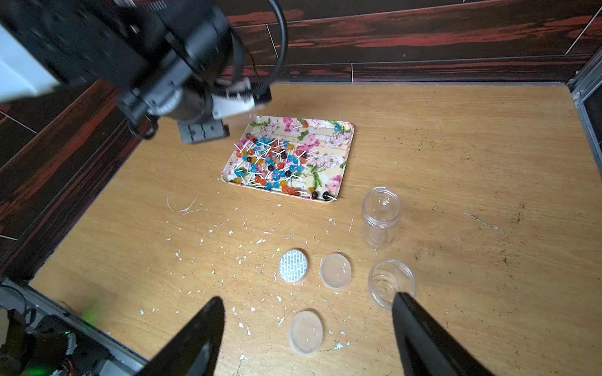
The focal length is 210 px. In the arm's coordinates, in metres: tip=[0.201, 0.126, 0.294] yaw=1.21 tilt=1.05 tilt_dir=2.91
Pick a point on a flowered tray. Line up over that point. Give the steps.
Flowered tray: at (339, 153)
Spot straight below the gripper: (344, 324)
Error right in the picture ~ 0.018 m (measured in the arm's xy plane; from this camera angle, the point appears left of the landing spot)
Error up in the picture ~ 0.317 m
Picture right, in the arm's axes = (cos(yaw), sin(yaw)) = (cos(1.21), sin(1.21)) = (0.353, 0.936)
Picture up, in the arm's axes = (-sin(yaw), cos(yaw)) = (-0.936, 0.353)
Move = error right * picture right + error up * picture up = 0.018 * (0.353, 0.936) + 0.317 * (-0.936, 0.353) = (-0.290, 0.129) m
New position = tip + move = (0.201, 0.126) + (-0.290, 0.129) = (-0.089, 0.255) m
Length of the move = sqrt((-0.290)**2 + 0.129**2) = 0.317 m
Lined up to begin with (within 0.02 m)? 0.317 >= 0.02, so no
